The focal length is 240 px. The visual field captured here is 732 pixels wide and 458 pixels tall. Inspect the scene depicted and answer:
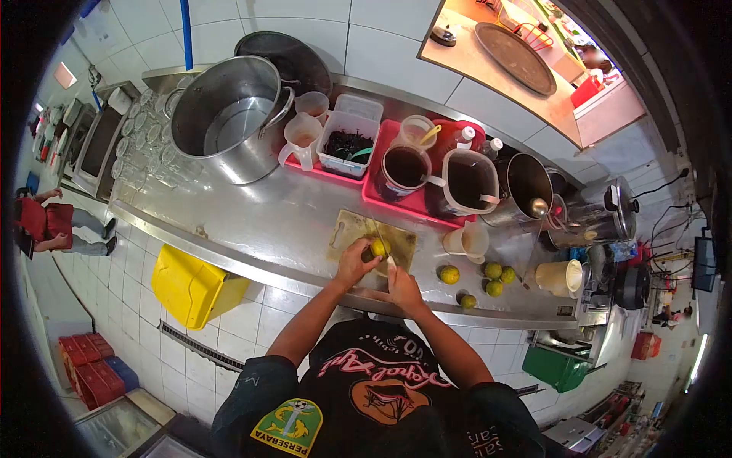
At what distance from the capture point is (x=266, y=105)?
622 mm

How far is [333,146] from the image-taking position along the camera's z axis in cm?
65.9

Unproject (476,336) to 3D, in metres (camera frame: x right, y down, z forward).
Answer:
(0.776, 0.840, 1.465)

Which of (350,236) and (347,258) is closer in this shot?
(347,258)

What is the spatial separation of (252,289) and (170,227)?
87.0 centimetres

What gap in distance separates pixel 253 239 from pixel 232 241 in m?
0.07

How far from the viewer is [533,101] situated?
496mm

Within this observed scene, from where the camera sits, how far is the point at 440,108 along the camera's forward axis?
62.7 cm

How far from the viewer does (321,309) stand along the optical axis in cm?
48.3

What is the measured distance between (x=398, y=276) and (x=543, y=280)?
56.9 centimetres

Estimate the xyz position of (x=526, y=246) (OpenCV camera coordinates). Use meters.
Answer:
(0.585, 0.092, 0.746)

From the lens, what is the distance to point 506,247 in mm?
752

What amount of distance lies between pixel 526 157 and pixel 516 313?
552 mm

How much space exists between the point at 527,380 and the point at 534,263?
1.70 metres

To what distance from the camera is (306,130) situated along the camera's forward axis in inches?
23.12

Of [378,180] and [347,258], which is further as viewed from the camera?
[378,180]

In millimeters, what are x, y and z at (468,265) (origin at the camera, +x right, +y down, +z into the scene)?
(326, 146, 736)

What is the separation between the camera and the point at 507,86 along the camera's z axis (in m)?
0.49

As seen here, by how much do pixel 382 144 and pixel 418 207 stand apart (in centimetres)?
22.4

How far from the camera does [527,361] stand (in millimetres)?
1448
